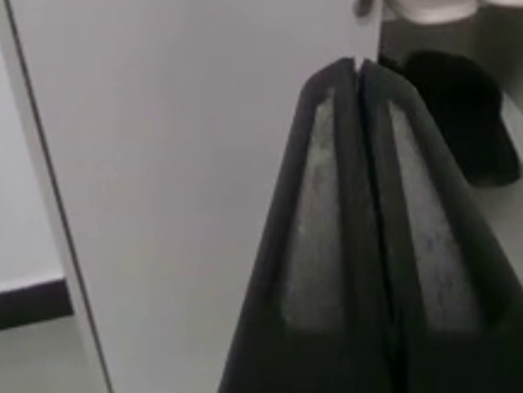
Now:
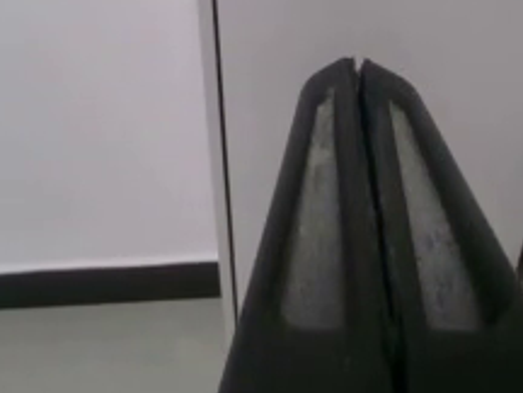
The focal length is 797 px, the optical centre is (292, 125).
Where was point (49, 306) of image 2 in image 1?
out of view
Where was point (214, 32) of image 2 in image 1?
[13, 40]
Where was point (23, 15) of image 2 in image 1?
out of view
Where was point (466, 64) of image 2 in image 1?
[275, 46]
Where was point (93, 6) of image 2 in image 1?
out of view
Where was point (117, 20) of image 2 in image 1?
out of view
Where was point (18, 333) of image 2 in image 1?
out of view
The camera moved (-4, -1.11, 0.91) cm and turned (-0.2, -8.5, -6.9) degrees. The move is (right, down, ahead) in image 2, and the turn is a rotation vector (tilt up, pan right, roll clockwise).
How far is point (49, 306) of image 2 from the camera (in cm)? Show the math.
Same point in image 1: out of view, so can't triangulate
Depth by eye ≈ 107.3 cm
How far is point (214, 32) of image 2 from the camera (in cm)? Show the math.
Same point in image 1: (13, 40)
Lens distortion: small
Corrected for the turn = (13, 40) rotated by (0.2, 8.5, 6.9) degrees = (151, 16)
Parallax in x = 151 - 214 = -63 px
Pixels from centre = 151 - 292 = -141 px
Depth = (focal length × move right - pixels from centre × move ahead) / parallax = (797 × (-4) - (-141) × 0.91) / (-63) = (-3188 - (-128.31)) / (-63) = -3059.69 / (-63) = 48.6 cm
